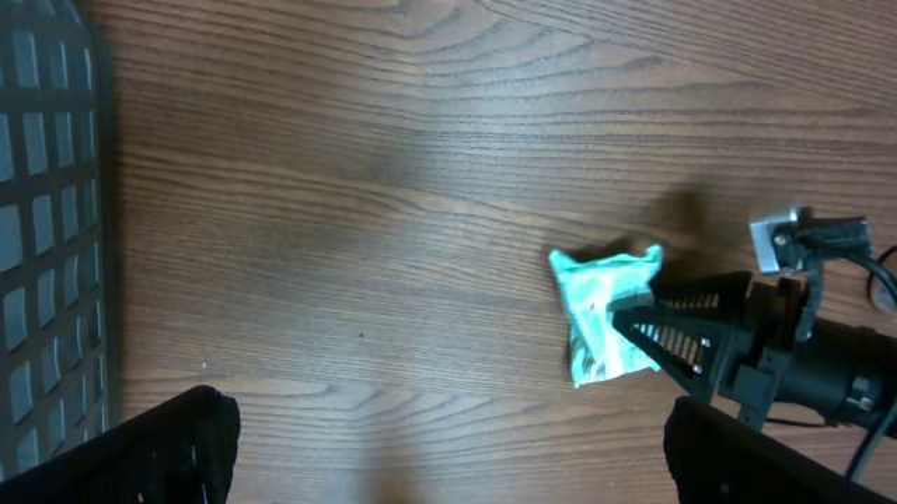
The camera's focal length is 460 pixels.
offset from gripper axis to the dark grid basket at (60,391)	20.2 cm left, then 9.6 cm down
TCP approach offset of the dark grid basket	10.8 cm
